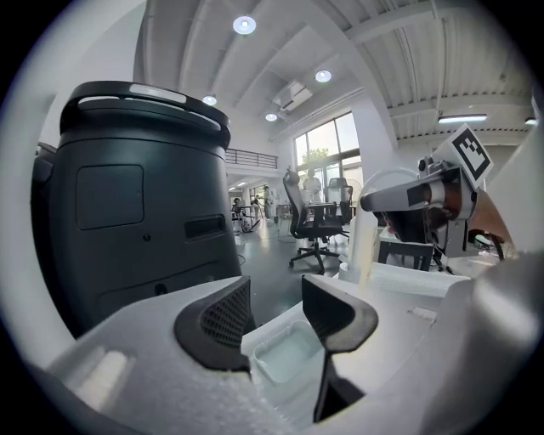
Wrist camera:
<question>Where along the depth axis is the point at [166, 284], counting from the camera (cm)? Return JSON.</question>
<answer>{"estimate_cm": 22.2}</answer>
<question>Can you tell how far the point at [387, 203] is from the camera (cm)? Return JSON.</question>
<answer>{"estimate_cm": 12.5}</answer>
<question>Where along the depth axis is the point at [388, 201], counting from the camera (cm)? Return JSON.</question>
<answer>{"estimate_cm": 12.2}</answer>
